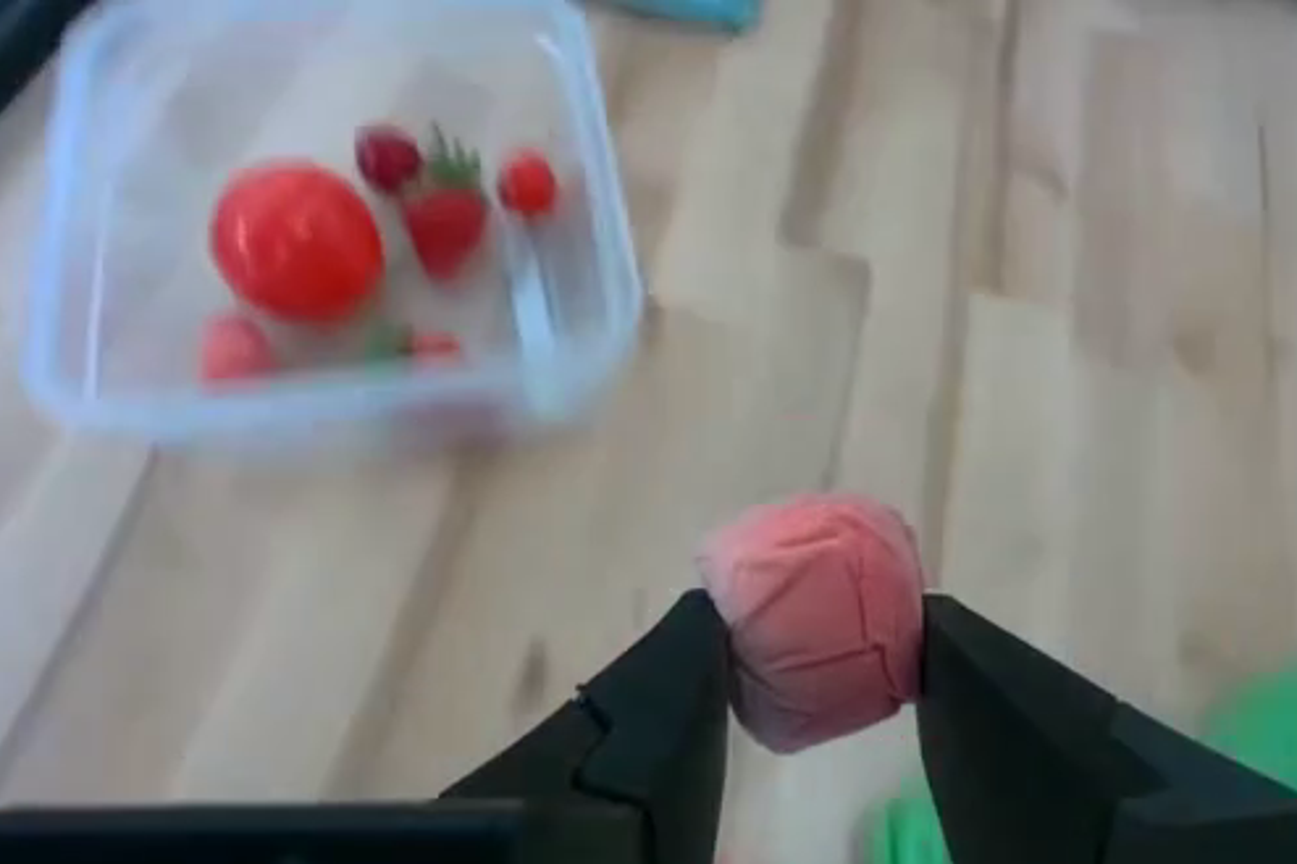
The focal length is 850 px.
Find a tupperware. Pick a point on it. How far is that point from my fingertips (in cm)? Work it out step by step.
Where the fingertips would meet: at (818, 629), depth ≈ 11.0 cm
Tupperware: at (156, 119), depth ≈ 36.2 cm
Ahead = object depth − fingertip depth = 36.2 − 11.0 = 25.2 cm
Right of the fingertips ≈ -26.2 cm
Down from the fingertips ≈ -17.5 cm
Straight-line distance = √(ahead² + right² + down²) = √(25.2² + (-26.2)² + (-17.5)²) = 40.3 cm
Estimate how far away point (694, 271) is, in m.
0.361
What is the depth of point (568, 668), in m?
0.284
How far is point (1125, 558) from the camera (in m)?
0.330
